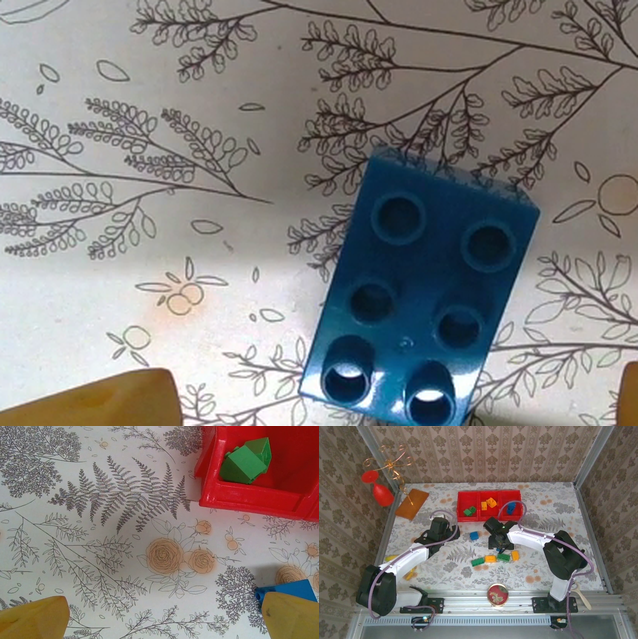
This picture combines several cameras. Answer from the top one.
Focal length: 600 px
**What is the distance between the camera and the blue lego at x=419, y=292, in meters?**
approx. 0.112m

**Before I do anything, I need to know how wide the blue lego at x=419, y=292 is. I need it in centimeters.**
approx. 3.2cm

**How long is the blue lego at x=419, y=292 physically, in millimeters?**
approx. 51mm

